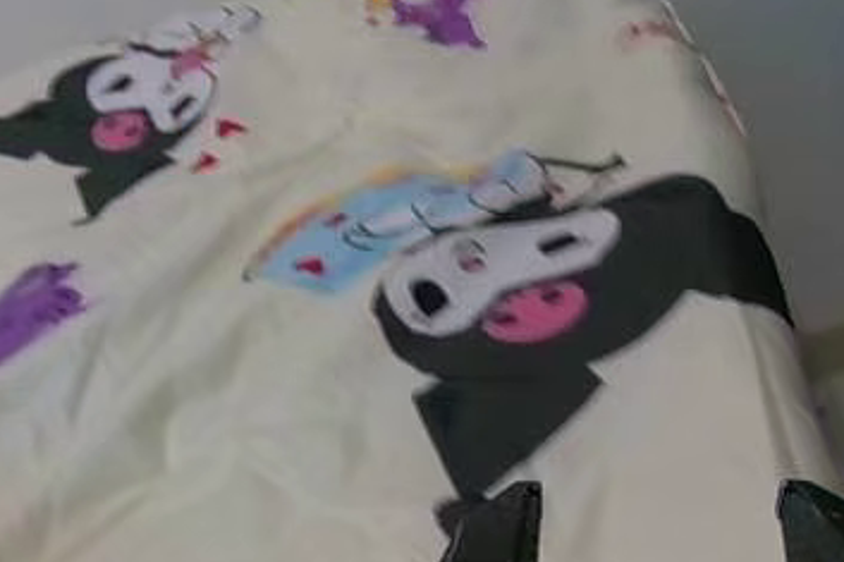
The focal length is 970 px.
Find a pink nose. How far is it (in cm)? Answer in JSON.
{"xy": [534, 314], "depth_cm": 38.9}
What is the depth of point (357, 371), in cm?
38.5
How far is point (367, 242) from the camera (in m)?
0.485
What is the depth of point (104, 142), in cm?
69.5
